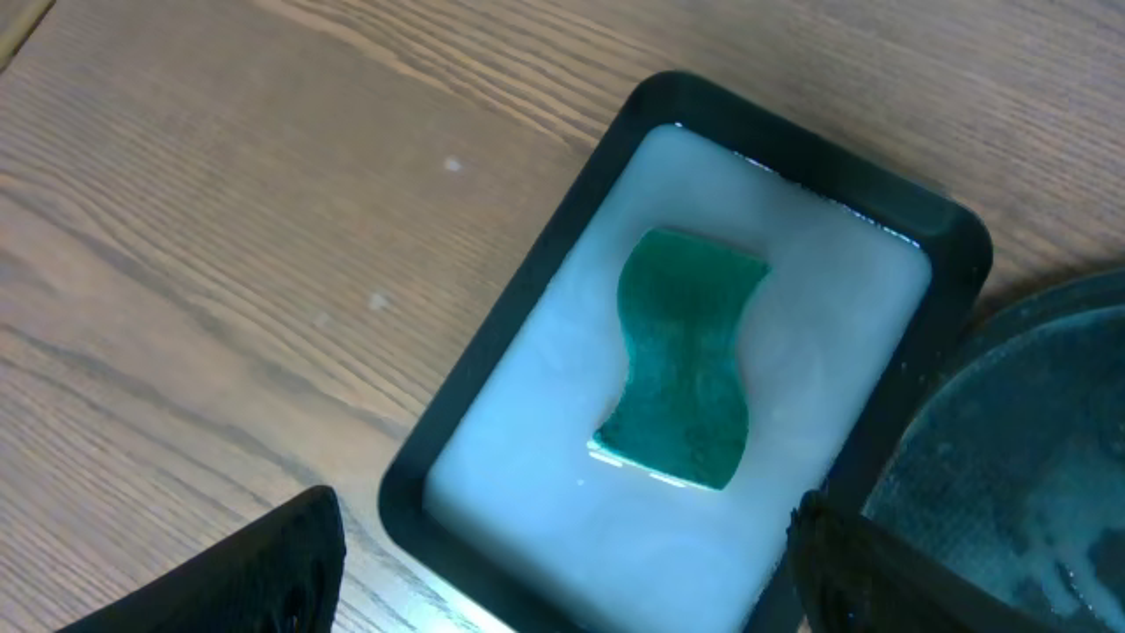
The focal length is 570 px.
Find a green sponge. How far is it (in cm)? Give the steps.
Location: (674, 429)
Endpoints: (664, 473), (702, 240)
Size in pixels = sqrt((702 - 664)^2 + (473 - 240)^2) = 236 px
Physical size ≈ 11.1 cm
Distance from the camera = focal length * physical size / size in pixels = 570 * 11.1 / 236 = 26.8 cm
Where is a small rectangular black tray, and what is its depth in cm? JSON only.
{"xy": [677, 97], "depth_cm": 29.6}
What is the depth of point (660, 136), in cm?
32.0
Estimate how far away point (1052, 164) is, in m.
0.301
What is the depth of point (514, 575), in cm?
28.2
